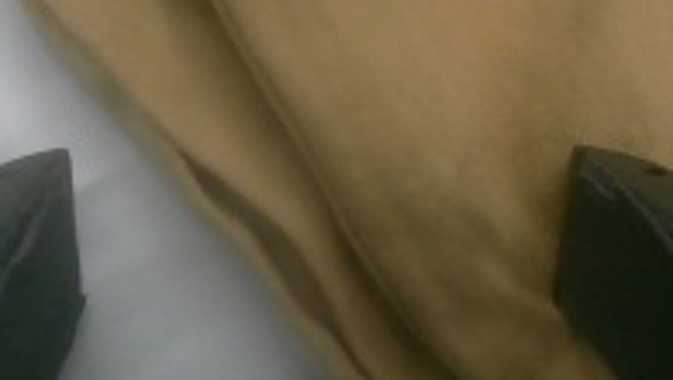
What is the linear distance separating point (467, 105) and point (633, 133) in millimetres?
23

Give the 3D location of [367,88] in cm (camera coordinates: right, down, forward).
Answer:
(0.3, -1.2, 8.6)

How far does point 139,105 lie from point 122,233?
0.027m

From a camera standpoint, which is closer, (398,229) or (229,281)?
(398,229)

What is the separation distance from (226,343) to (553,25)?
0.062 meters

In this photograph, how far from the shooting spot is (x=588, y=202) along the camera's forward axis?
8.7 cm

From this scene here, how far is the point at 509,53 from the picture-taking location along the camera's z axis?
0.312 ft

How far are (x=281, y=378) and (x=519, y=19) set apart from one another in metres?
0.059

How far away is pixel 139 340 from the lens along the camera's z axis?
0.103 metres

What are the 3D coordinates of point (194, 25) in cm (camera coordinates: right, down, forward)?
(-1.8, -2.0, 9.0)

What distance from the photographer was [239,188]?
0.284 ft

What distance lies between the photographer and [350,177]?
85 mm

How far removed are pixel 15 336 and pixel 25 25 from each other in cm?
6.0

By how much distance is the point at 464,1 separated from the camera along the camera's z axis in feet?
0.311

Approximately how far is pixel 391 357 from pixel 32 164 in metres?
0.047

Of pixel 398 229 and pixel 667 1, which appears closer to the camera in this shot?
pixel 398 229

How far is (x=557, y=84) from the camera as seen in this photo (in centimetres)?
9.6

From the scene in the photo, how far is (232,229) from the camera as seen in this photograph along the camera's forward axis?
0.288 ft

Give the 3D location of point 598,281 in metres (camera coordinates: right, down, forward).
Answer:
(0.028, 0.010, 0.086)

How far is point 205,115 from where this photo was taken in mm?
88
